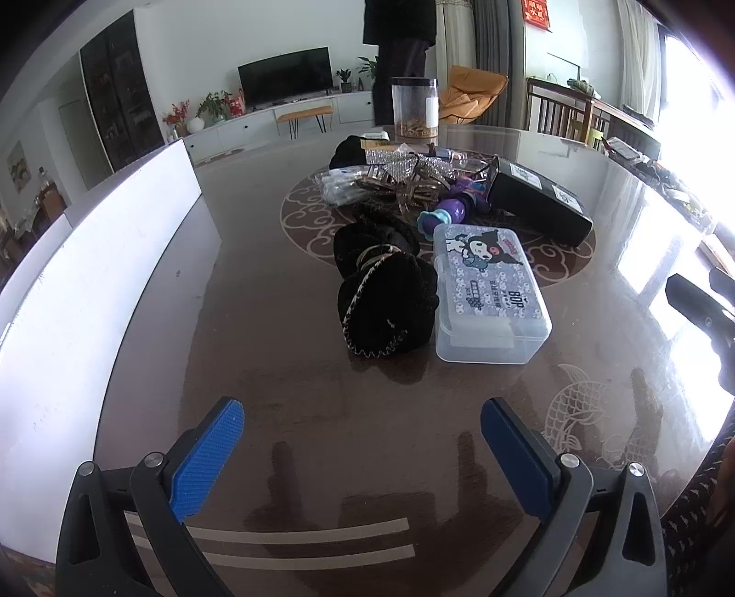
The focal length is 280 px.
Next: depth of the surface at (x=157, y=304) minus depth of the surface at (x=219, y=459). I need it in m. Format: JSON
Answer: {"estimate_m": 0.121}
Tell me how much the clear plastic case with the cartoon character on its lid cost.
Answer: The photo can't show what the case cost, so I can't tell.
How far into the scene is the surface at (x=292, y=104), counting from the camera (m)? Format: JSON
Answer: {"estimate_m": 2.033}
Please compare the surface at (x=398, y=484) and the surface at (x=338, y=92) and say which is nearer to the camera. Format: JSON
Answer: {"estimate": "surface at (x=398, y=484)"}
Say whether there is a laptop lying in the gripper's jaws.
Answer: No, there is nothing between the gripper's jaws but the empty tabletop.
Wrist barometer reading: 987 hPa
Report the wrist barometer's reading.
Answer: 987 hPa
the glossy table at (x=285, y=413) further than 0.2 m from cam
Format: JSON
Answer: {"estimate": false}
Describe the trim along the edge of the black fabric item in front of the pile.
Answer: It has a light, braided-looking trim running along its edge.
